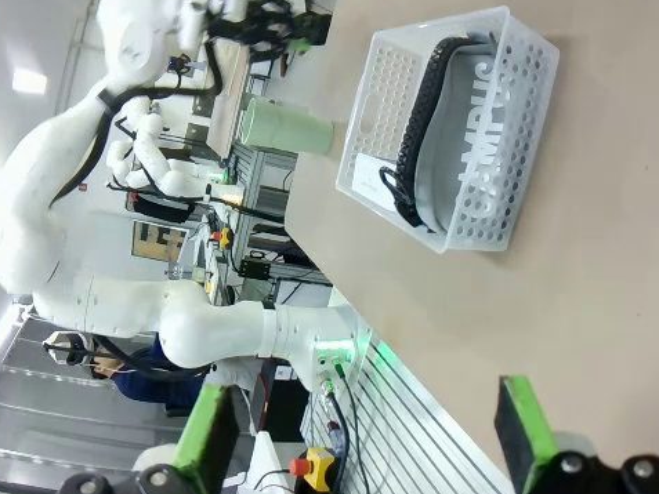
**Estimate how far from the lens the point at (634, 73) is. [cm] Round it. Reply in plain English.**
Close to 31 cm.

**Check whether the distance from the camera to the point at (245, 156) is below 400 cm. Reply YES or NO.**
YES.

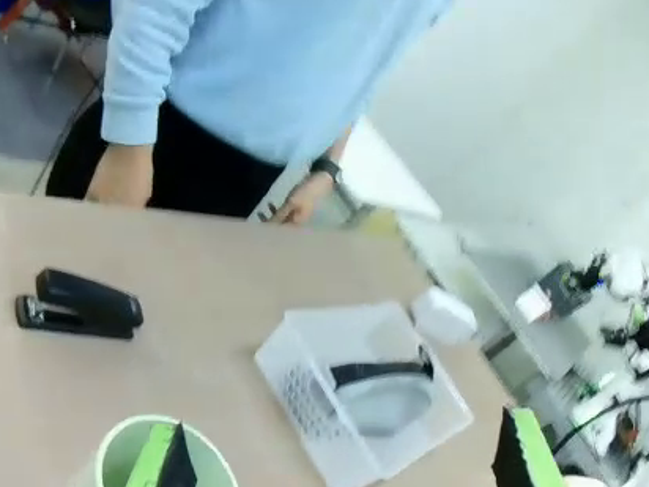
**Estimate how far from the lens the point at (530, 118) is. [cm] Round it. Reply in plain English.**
Close to 333 cm.

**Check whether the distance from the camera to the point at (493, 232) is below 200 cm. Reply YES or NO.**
NO.

